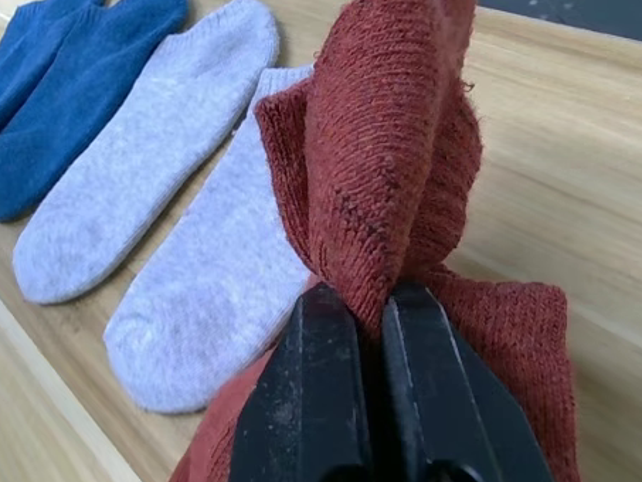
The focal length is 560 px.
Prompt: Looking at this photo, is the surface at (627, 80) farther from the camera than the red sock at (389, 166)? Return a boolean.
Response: True

